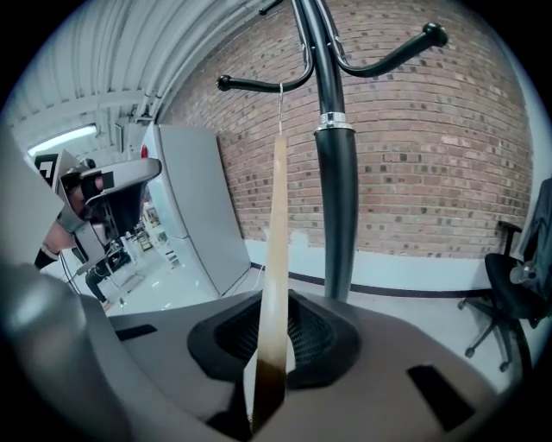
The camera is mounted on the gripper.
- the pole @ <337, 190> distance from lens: 0.15 m
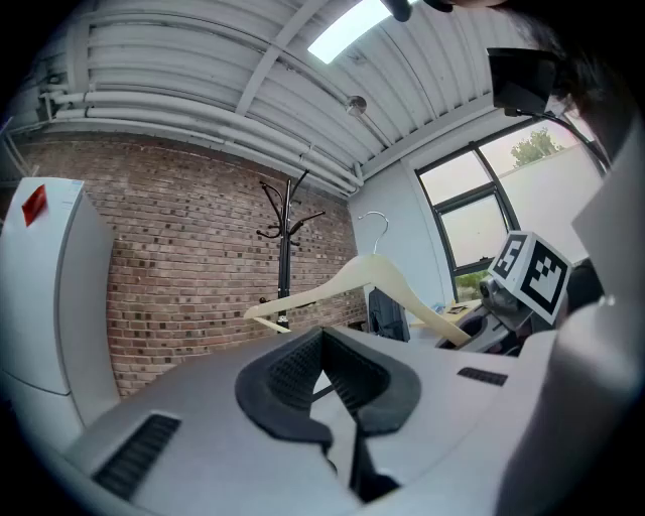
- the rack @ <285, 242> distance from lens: 0.70 m
